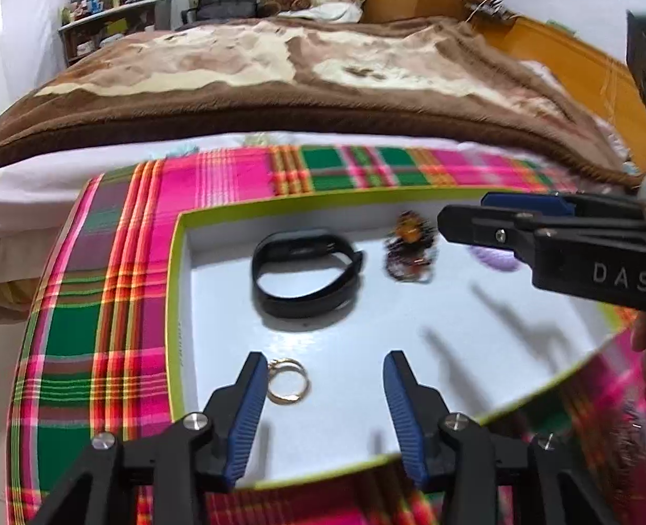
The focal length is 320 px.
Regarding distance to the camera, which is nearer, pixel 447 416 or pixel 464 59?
pixel 447 416

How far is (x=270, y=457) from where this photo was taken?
4.89 inches

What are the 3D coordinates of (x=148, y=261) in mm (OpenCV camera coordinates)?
(-115, -2, 190)

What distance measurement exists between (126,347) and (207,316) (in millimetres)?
52

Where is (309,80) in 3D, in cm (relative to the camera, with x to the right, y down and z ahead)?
(-2.8, -37.3, 58.7)

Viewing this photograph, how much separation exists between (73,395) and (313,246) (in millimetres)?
167

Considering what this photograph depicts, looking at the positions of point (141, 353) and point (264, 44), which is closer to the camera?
point (141, 353)

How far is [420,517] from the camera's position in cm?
10.9

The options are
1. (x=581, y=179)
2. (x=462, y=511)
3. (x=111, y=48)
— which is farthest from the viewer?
(x=111, y=48)

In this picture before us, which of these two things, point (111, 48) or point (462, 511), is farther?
point (111, 48)

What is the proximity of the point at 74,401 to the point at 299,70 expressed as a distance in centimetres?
75.6

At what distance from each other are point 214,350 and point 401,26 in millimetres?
1896

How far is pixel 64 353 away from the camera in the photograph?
136mm

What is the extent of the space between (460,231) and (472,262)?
8.9 cm

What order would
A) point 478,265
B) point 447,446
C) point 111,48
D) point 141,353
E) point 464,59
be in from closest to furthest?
point 447,446 < point 141,353 < point 478,265 < point 111,48 < point 464,59

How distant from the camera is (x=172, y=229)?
0.691ft

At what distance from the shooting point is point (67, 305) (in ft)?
0.514

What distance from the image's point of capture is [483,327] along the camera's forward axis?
0.598ft

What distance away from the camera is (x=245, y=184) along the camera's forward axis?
0.823 feet

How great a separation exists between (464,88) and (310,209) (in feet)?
2.864

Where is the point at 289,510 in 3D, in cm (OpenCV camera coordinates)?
(-1.5, 10.7, 10.9)

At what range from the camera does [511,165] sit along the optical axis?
1.110 feet

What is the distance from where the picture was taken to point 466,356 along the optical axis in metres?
0.168
